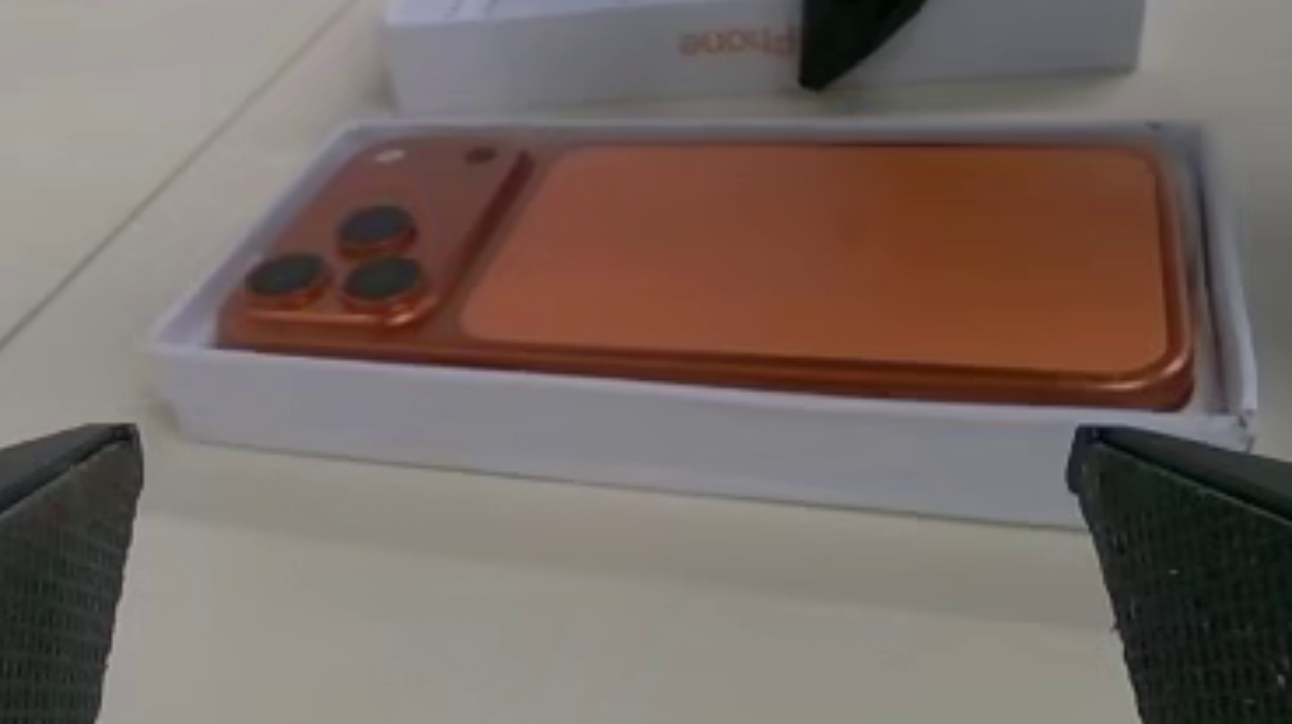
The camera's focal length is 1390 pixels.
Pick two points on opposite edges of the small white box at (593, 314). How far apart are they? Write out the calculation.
Physical size ~ 17.8 cm
Endpoints: (177, 308), (1248, 325)
Size in pixels = sqrt((1248 - 177)**2 + (325 - 308)**2) = 1071 px
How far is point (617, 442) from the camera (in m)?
0.22
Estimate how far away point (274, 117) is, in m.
0.37
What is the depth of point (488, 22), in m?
0.34
